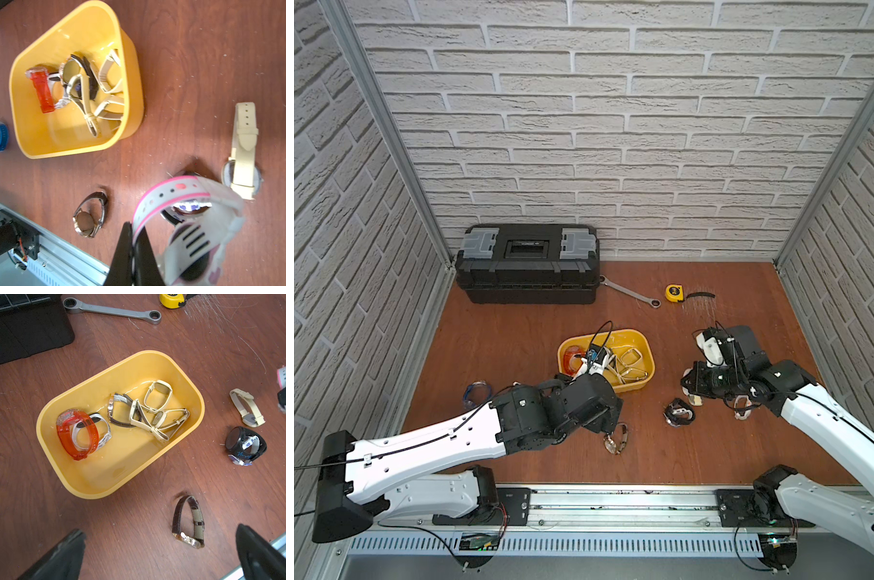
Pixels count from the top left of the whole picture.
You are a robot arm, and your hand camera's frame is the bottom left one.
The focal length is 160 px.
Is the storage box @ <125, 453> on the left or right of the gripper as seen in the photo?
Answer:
Left
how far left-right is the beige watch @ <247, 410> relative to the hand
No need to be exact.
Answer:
Right 18 centimetres
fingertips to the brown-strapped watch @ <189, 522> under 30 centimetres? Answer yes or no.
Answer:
Yes
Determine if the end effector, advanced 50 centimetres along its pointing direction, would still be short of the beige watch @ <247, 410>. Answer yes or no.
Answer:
No
